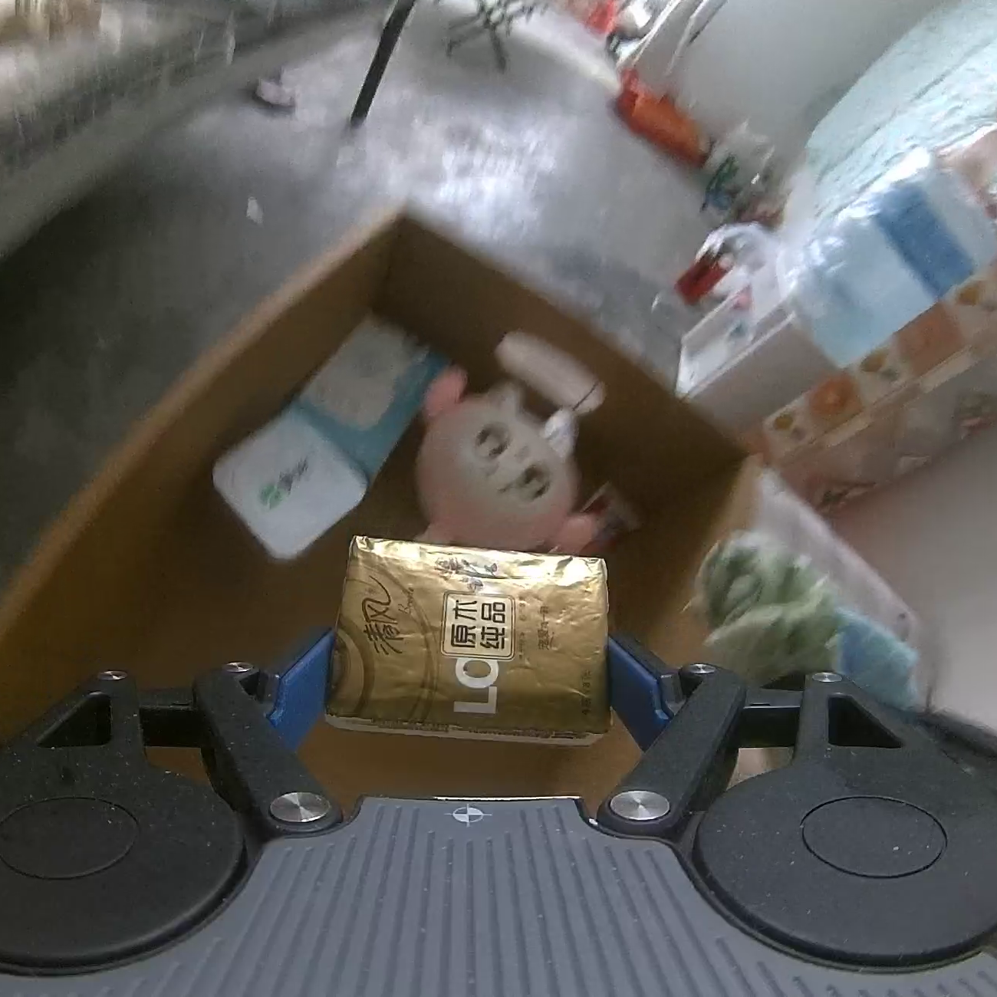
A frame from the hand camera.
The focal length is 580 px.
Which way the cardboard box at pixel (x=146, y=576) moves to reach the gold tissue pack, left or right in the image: right.
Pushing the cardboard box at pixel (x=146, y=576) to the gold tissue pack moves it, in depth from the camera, closer
